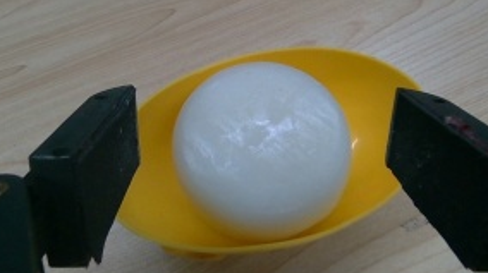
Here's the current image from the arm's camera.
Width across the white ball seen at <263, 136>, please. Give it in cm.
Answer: ~6 cm
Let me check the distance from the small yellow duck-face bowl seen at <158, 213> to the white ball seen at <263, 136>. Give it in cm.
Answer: ~5 cm
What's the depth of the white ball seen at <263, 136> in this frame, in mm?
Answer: ~129 mm
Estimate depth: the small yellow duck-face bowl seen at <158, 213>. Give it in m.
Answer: ~0.14 m
